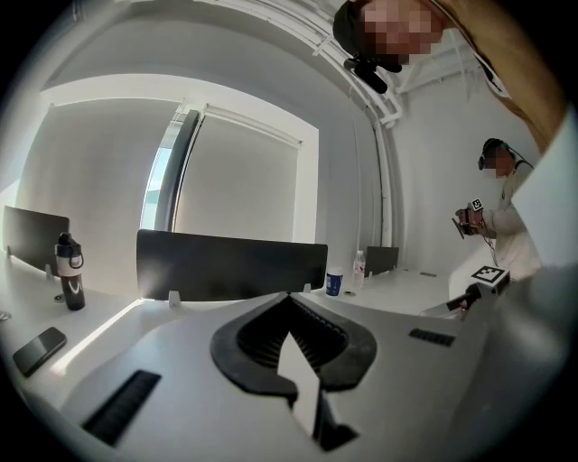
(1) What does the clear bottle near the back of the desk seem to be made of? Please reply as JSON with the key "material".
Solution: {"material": "plastic"}
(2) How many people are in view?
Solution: Two
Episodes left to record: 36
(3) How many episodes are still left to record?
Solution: 36 episodes
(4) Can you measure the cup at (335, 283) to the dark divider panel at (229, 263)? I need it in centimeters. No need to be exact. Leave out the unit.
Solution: 47
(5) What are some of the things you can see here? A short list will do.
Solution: Desks, dark dividers, window blinds, a phone, bottles, a cup, two people
